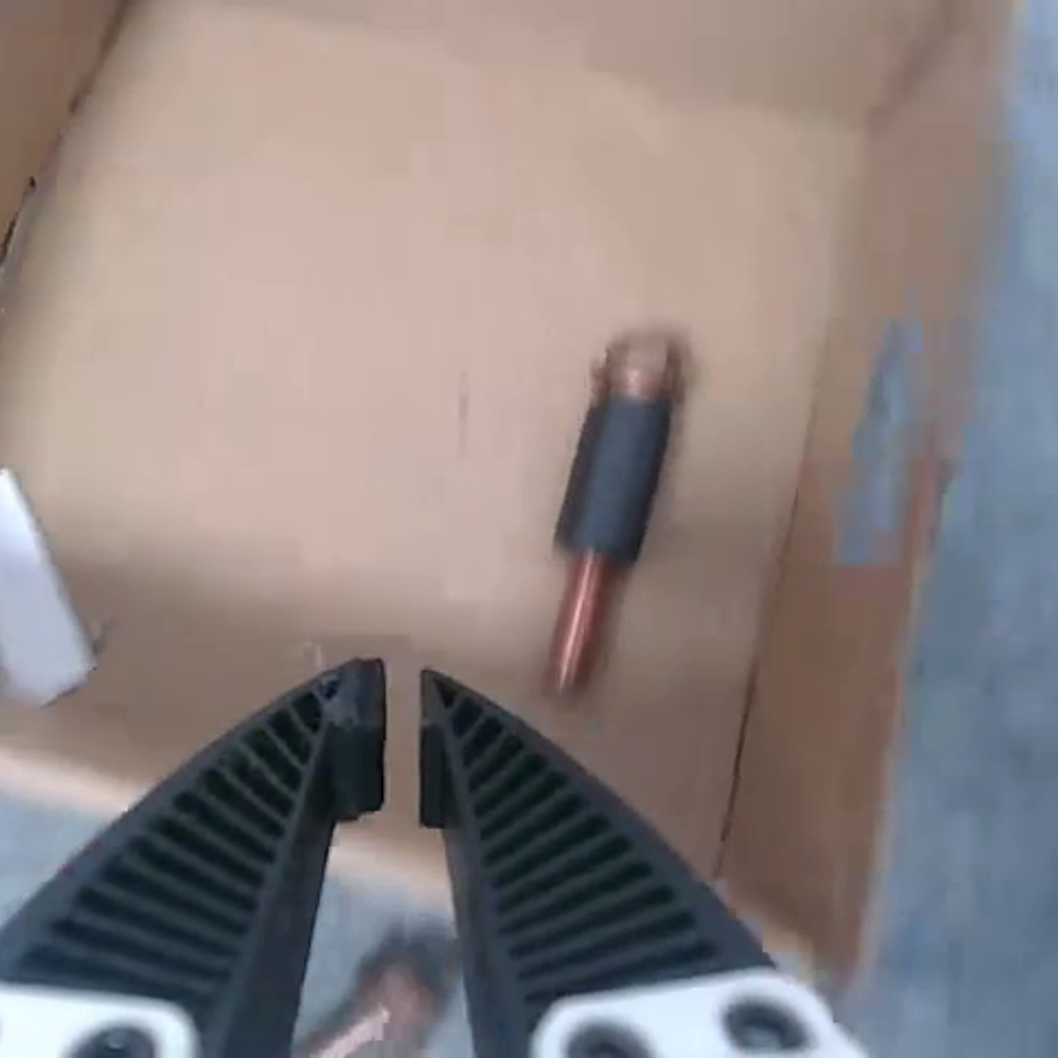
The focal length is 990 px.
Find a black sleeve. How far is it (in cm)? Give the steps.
Position in the image: (613, 497)
Edge pixels: (595, 552), (634, 399)
Span in the image = √((634 − 595)² + (552 − 399)²) = 158 px
Real span ≈ 3.3 cm
Depth = focal length × real span ÷ span in the image = 990 × 3.3 ÷ 158 = 20.7 cm
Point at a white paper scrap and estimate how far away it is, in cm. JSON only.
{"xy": [16, 585], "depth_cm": 21.6}
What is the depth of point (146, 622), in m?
0.22
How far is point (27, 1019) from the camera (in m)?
0.07
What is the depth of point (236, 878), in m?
0.09
